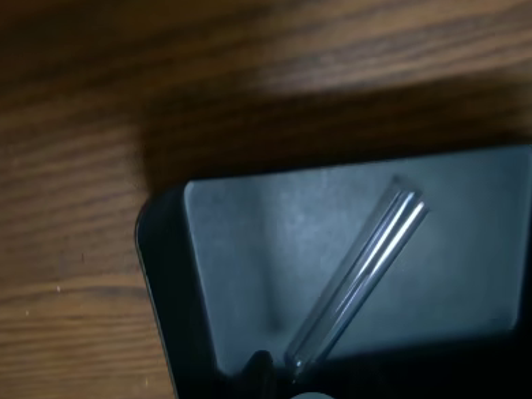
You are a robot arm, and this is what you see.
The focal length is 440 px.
Prompt: If the glassy test tube were knocked straight sideways toward the closer of the photo's left and right edges, which edge would it head for, right or left?
Response: right

Prompt: Is the black tray at (471, 328) more or less of a hazard to an arm working on the left side of the view than to one on the right?
Response: less

Prompt: After a pan to centre the glassy test tube that stops halfway, on which side of centre does the glassy test tube remain, right or left?
Response: right

